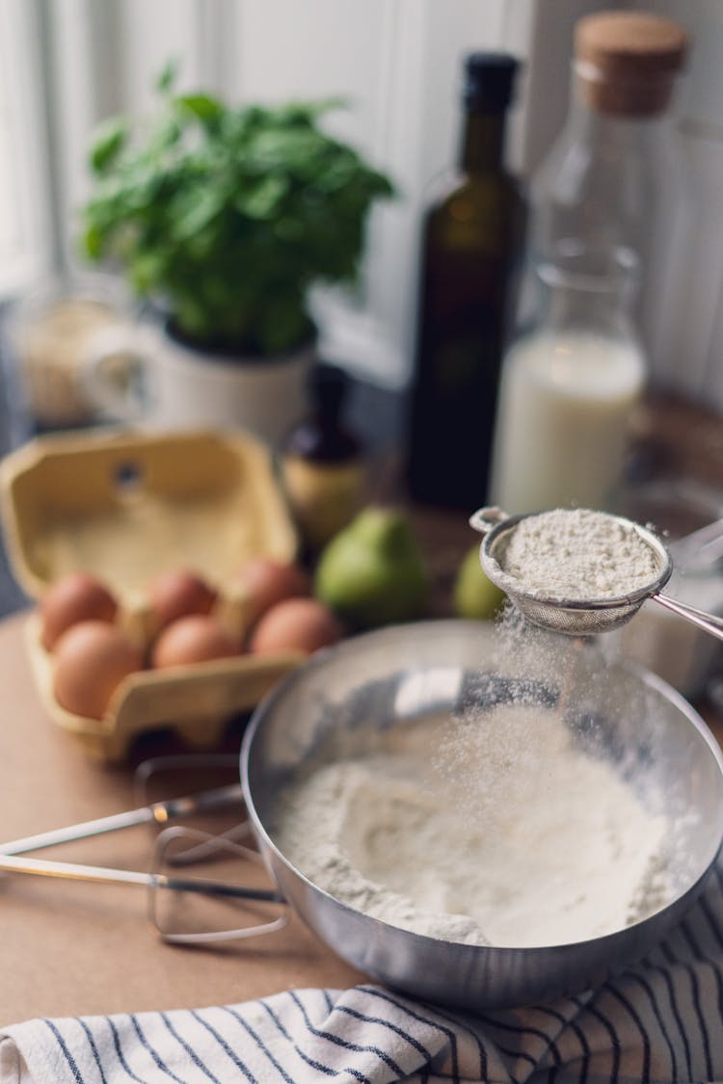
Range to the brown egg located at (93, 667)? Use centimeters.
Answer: 85.5
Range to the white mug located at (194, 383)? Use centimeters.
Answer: 106.2
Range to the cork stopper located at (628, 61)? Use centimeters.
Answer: 93.1
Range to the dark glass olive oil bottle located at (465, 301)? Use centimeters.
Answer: 102.5
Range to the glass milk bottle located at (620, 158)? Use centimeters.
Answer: 103.1
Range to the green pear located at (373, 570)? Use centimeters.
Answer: 93.6
